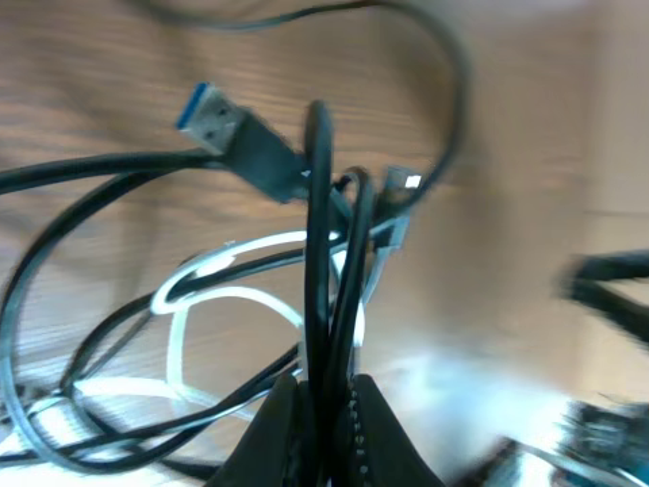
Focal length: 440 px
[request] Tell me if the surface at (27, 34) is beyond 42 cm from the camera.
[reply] No.
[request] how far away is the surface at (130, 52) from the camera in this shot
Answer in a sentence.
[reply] The camera is separated from the surface at (130, 52) by 25.9 cm.
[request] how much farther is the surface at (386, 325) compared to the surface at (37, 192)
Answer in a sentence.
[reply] The difference in camera distance, the surface at (386, 325) minus the surface at (37, 192), is 21.9 cm.
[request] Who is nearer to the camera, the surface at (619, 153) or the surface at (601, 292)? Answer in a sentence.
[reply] Of the two, the surface at (619, 153) and the surface at (601, 292), the one nearest the camera is the surface at (601, 292).
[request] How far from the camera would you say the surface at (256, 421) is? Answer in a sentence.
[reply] The distance from the camera to the surface at (256, 421) is 7.1 cm.
